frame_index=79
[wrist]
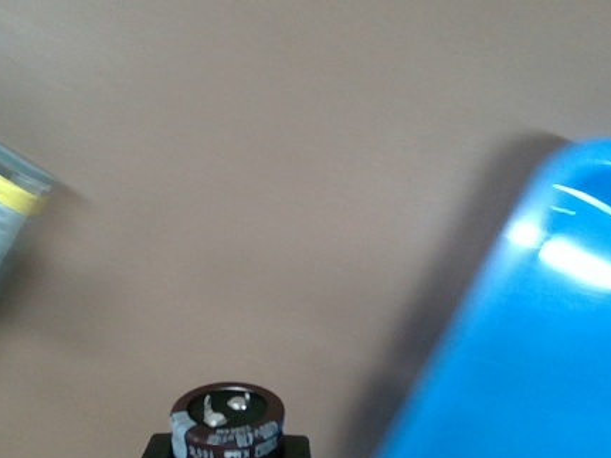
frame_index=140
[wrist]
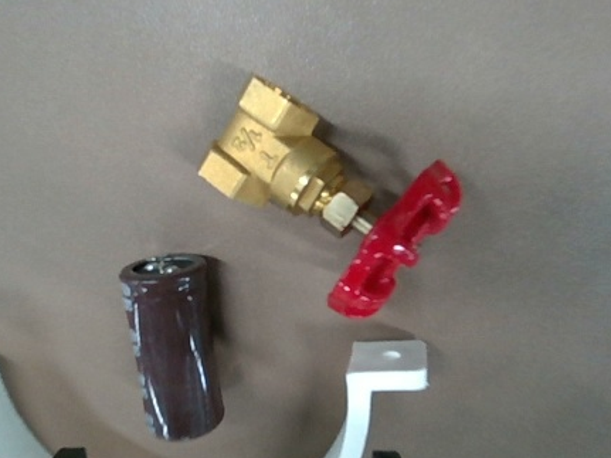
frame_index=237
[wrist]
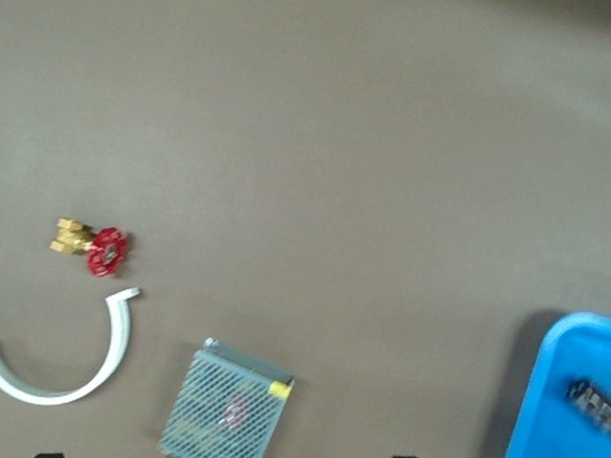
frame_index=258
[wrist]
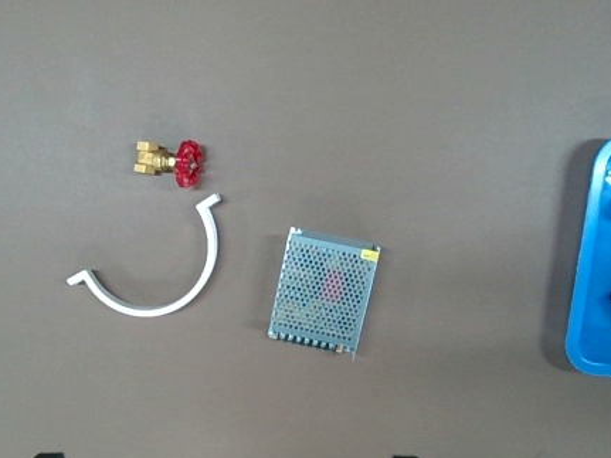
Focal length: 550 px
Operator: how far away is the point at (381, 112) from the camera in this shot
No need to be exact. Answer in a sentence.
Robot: The point at (381, 112) sits about 25 inches away.
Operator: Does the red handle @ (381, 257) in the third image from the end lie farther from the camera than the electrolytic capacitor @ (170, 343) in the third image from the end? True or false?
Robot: false
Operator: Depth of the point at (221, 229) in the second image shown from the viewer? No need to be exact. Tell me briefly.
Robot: Around 8 inches.
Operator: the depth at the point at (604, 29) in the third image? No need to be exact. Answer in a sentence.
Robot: It's roughly 22 inches from the lens.
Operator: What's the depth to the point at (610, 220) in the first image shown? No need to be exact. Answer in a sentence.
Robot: I'd say 13 inches.
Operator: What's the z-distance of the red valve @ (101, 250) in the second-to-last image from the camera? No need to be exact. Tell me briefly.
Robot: 21 inches, roughly.
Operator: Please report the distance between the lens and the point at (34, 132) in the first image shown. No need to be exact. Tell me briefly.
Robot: Roughly 11 inches.
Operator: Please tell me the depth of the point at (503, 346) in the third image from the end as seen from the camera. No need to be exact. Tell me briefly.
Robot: Depth: 8 inches.
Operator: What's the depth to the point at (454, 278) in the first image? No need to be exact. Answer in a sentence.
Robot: It's about 12 inches away.
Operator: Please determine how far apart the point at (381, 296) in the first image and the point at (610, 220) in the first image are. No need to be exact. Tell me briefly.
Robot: 5 inches or so.
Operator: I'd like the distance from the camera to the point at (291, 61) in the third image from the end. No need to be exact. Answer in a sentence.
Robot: It's 7 inches away.
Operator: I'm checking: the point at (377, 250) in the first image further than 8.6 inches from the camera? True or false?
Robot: true
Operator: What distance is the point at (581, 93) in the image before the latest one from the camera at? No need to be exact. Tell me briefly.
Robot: Roughly 22 inches from the viewpoint.
